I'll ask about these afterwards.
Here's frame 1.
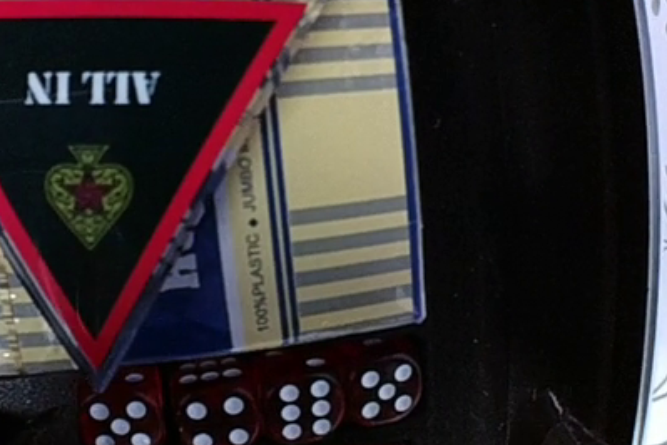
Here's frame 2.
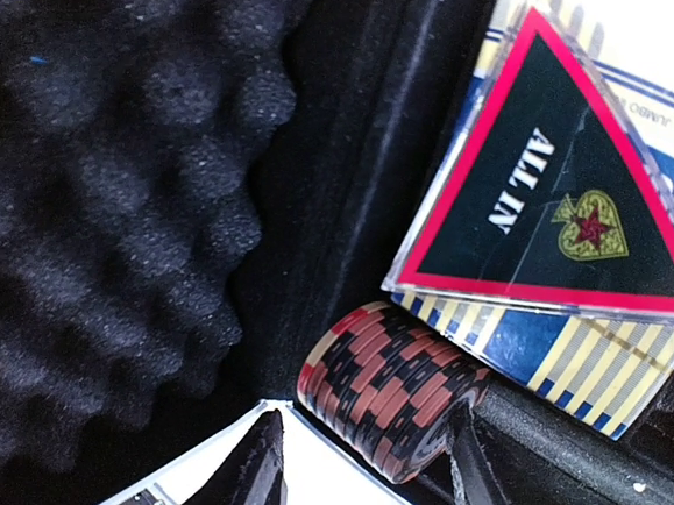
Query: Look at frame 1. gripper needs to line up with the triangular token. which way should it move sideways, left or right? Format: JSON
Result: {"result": "left"}
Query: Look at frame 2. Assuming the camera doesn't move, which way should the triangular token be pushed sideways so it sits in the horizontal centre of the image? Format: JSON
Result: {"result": "left"}
